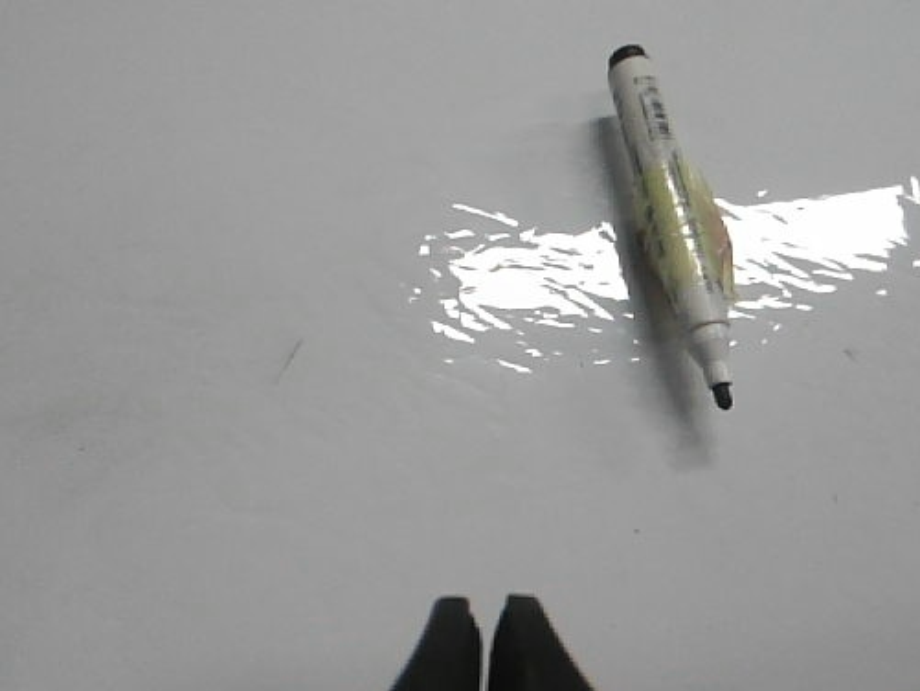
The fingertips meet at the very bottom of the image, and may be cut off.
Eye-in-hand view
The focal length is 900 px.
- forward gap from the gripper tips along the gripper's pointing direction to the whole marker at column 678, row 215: 19.0 cm
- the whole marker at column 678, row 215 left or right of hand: right
